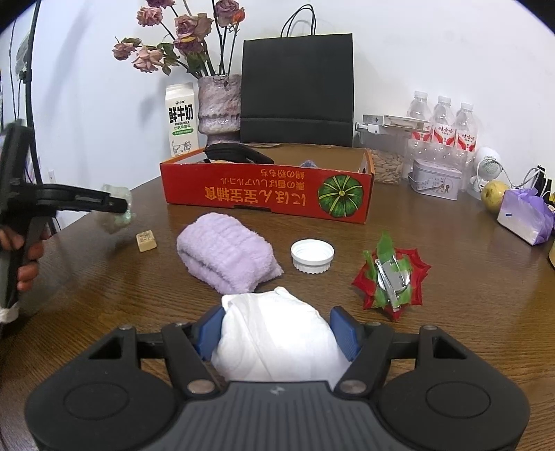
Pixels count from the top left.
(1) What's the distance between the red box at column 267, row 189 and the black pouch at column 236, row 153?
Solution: 88 mm
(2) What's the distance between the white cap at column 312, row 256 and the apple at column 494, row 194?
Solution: 435 mm
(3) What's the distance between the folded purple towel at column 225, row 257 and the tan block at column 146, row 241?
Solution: 137 mm
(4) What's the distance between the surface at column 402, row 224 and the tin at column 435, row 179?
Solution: 206 mm
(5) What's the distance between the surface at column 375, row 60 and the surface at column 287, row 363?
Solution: 654 mm
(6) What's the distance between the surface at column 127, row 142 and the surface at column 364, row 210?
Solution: 886 mm
